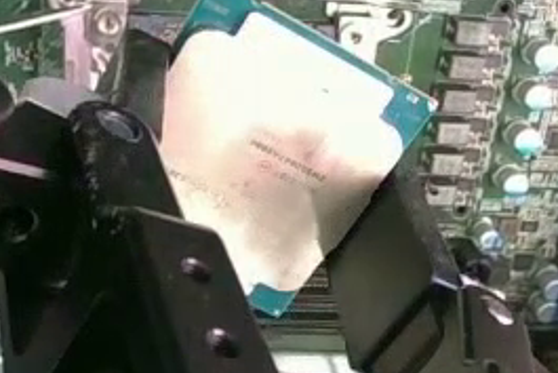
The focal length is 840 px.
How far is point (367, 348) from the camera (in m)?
0.134
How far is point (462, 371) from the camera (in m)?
0.106
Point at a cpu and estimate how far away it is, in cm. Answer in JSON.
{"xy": [279, 159], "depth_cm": 14.4}
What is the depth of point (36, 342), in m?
0.101
